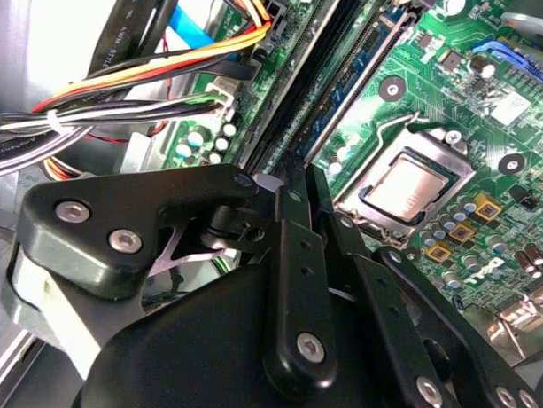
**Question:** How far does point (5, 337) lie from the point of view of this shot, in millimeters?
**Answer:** 167 millimeters

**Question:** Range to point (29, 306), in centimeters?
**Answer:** 8.0 centimeters

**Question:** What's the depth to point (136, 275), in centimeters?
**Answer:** 7.1 centimeters

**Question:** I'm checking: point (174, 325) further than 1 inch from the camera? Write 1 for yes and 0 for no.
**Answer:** 1

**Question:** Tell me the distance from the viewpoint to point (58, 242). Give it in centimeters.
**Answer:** 6.7 centimeters

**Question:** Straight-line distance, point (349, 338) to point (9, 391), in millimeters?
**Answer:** 197 millimeters

